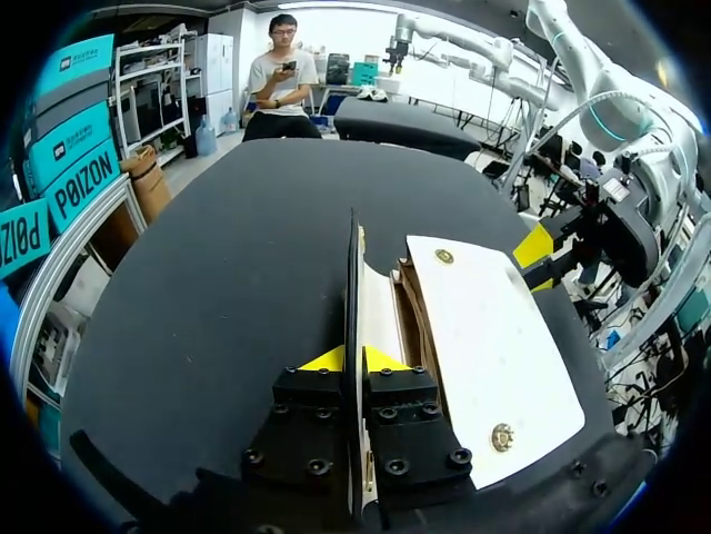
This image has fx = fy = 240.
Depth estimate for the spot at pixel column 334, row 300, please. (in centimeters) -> 22cm
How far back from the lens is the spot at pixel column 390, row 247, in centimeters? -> 29cm
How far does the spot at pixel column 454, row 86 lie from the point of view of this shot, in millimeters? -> 3275mm
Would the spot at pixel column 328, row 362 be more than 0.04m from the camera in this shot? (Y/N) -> Y
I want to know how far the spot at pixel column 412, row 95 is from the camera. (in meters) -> 3.59m
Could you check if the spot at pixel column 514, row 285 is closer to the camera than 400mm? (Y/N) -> Y
